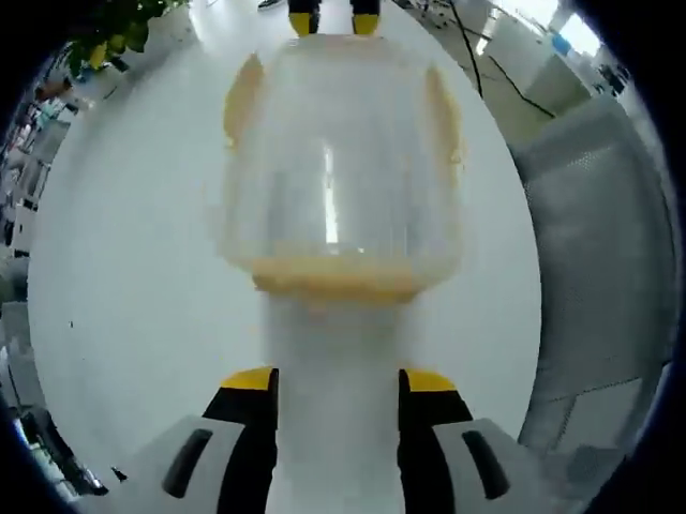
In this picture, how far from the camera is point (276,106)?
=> 169 millimeters
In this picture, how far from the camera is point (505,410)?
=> 136 millimeters
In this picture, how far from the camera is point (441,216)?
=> 157 millimeters
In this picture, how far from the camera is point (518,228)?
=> 158 millimeters
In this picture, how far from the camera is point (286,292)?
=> 147 millimeters
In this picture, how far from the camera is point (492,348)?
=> 144 millimeters
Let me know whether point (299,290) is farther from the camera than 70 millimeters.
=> yes
